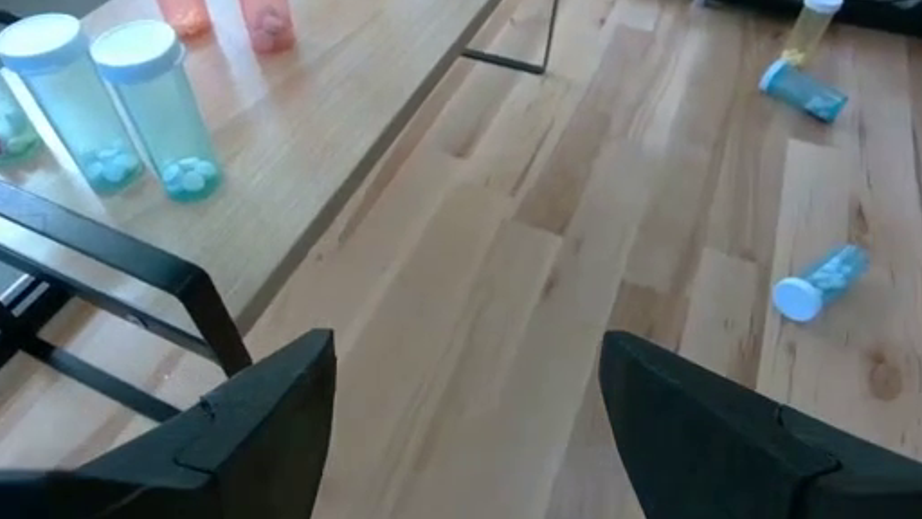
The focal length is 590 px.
The true width of the white cap located at 137,53 is 27 millimetres.
The pale blue bottle located at 813,289 and the pink bottle located at 276,27 are 330 millimetres apart.
Of the white cap located at 137,53 and the pale blue bottle located at 813,289, the one farther from the camera is the pale blue bottle.
